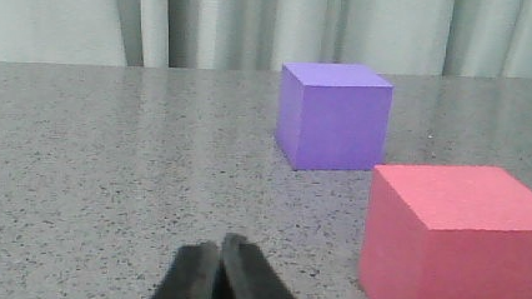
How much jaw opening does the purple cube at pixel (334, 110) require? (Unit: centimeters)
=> Approximately 7.7cm
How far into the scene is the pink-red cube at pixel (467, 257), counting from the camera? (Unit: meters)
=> Approximately 0.226m
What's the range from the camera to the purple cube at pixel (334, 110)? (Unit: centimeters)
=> Approximately 40.0cm
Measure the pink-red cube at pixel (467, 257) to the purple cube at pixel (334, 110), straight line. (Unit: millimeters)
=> Approximately 185mm
